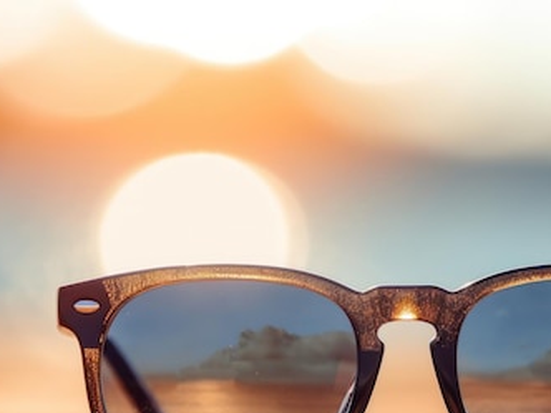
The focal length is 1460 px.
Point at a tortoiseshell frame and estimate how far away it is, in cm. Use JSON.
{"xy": [387, 309], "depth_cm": 30.4}
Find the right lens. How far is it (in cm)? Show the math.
Location: (228, 382)
Edges: (105, 398), (354, 365)
Size in the image = √((354 - 105)² + (398 - 365)²) = 251 px
Physical size ≈ 5.3 cm
Depth = focal length · physical size / size in the image = 1460 · 5.3 / 251 = 30.8 cm
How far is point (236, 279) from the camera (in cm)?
30.3
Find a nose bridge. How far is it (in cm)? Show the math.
Location: (407, 304)
Edges: (367, 304), (445, 304)
Size in the image = 445 - 367 = 78 px
Physical size ≈ 1.6 cm
Depth = focal length · physical size / size in the image = 1460 · 1.6 / 78 = 29.9 cm
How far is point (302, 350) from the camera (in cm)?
30.9
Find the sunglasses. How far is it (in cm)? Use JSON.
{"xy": [322, 349], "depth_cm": 30.8}
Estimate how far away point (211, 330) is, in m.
0.31
